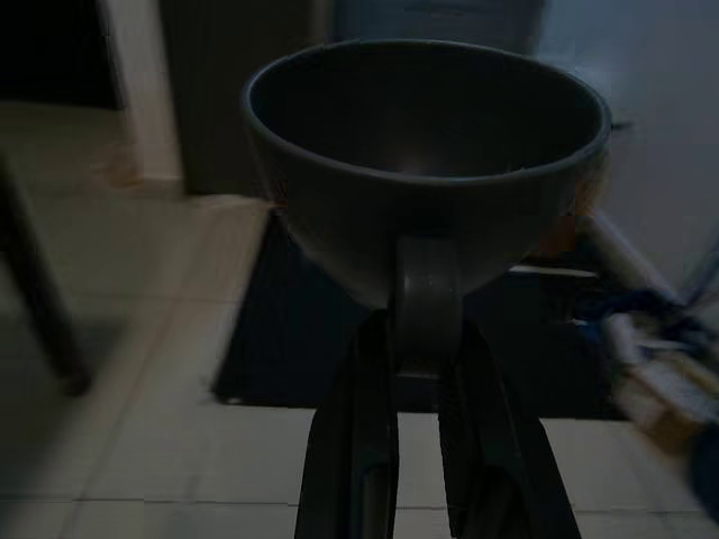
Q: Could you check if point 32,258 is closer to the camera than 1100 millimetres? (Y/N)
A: Y.
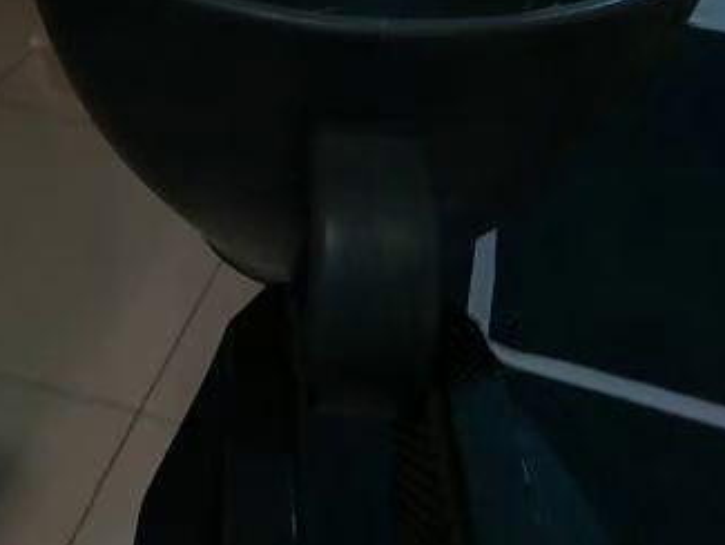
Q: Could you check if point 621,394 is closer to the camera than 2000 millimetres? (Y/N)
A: Y.
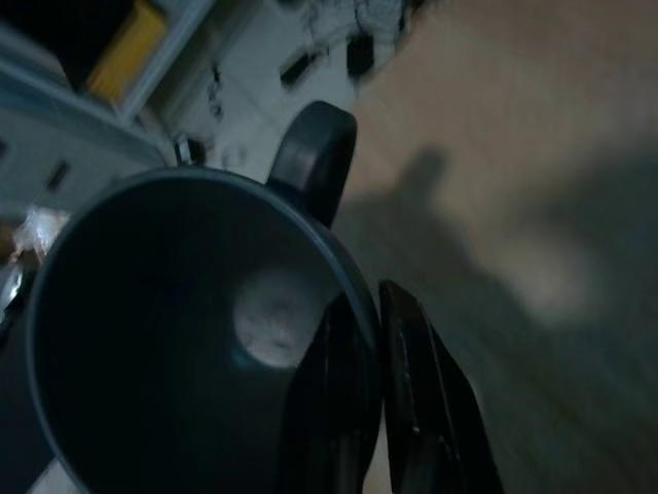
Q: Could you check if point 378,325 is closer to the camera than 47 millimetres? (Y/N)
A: N.
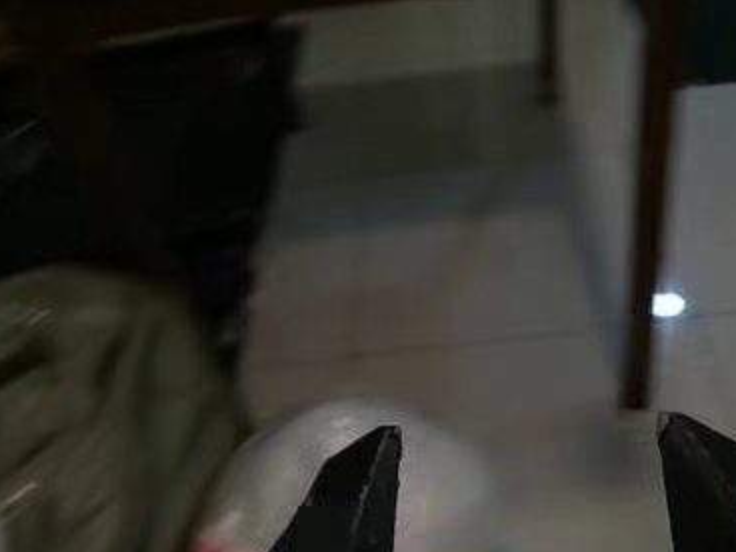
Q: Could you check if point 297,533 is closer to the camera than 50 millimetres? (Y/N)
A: N.
